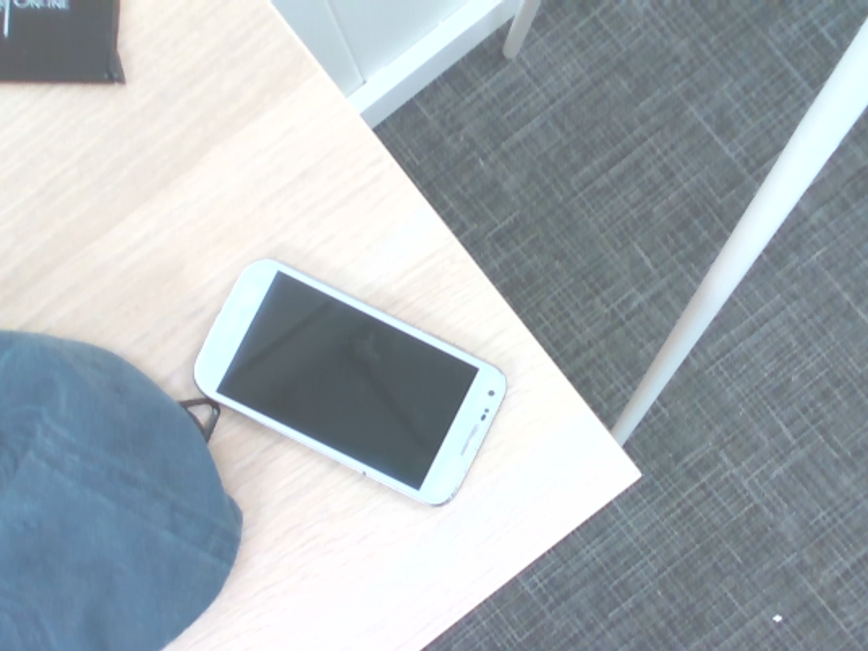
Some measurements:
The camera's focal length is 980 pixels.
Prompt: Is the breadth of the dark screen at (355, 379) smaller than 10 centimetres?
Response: Yes.

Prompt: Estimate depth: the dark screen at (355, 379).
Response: Roughly 432 millimetres.

